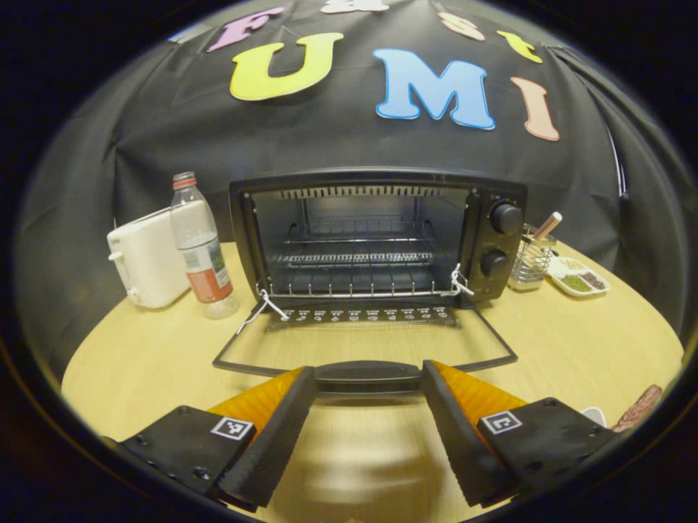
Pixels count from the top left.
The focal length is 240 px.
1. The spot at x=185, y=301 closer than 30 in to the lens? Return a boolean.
True
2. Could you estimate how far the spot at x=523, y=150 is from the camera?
49.8 cm.
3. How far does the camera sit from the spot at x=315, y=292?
31.9 cm.
